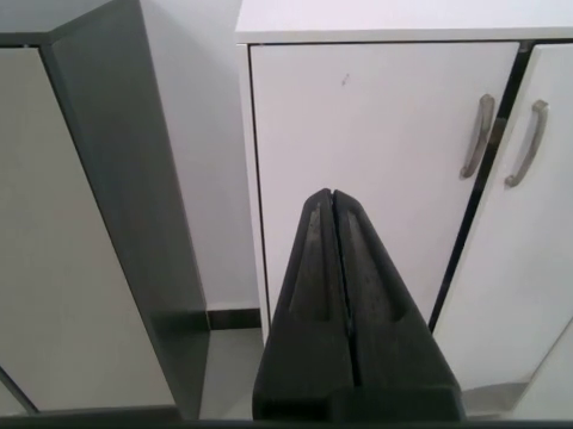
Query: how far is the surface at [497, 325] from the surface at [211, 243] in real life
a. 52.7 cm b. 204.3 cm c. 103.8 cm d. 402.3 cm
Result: a.
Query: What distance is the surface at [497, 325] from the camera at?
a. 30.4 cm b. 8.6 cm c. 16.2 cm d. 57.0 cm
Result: d.
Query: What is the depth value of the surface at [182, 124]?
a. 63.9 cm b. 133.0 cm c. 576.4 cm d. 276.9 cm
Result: a.
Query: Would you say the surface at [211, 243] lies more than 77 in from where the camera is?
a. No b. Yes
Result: a.
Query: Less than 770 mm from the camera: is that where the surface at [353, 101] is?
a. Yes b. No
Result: a.
